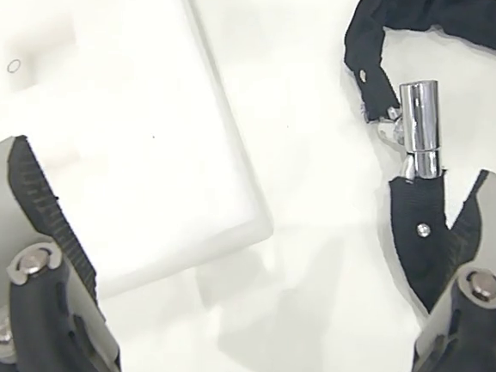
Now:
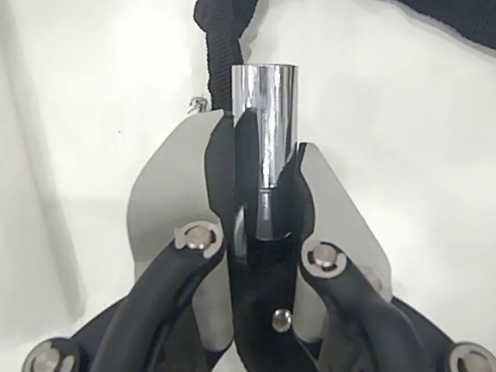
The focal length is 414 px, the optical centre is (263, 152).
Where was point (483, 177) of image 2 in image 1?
out of view
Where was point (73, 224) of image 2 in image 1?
[265, 181]
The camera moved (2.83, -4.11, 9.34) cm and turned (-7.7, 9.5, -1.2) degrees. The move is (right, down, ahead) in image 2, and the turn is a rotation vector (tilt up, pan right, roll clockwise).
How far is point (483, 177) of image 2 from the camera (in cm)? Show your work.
Match in image 1: out of view, so can't triangulate
Depth ~ 14.7 cm
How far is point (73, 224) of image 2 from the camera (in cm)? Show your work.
Match in image 1: (265, 181)
Lens distortion: small
With the camera's turn undone = (265, 181) rotated by (7.7, -9.5, 1.2) degrees = (196, 124)
Shift in x = 196 - 73 = 123 px
Pixels from centre = 196 - 263 = -67 px
Depth = (focal length * move right - pixels from centre * move ahead) / shift = (414 * 2.83 - (-67) * 9.34) / 123 = (1171.62 - (-625.78)) / 123 = 1797.4 / 123 = 14.6 cm
